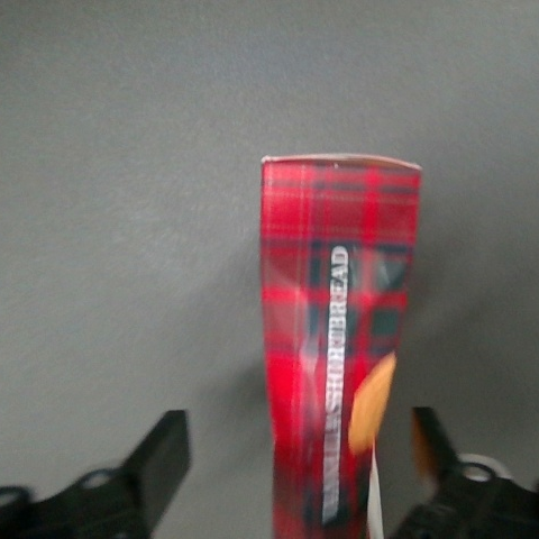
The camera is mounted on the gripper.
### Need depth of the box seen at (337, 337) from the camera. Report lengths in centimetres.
11.5cm

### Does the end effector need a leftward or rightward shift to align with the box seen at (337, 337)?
right

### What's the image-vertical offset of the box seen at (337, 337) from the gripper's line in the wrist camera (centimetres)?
4.3cm up

